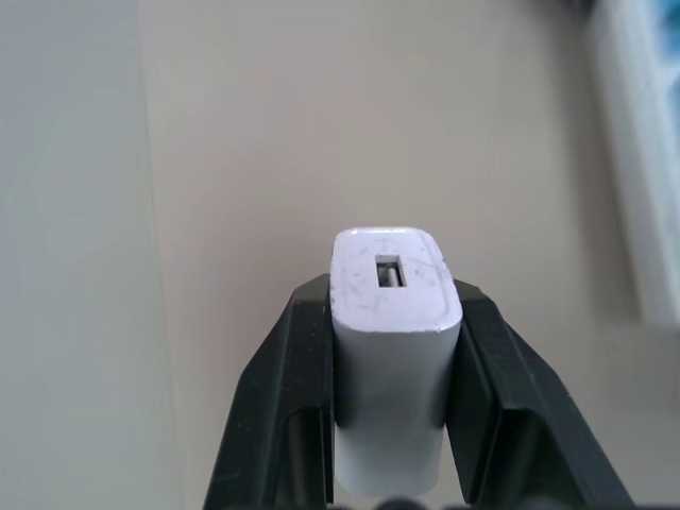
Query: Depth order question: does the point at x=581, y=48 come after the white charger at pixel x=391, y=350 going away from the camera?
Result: Yes
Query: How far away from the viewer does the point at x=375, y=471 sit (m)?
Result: 0.084 m
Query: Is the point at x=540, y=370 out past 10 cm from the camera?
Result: No
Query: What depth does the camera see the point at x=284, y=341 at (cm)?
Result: 7.1 cm
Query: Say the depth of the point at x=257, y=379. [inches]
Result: 2.6 in
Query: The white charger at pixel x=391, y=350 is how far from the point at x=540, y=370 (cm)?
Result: 2.3 cm
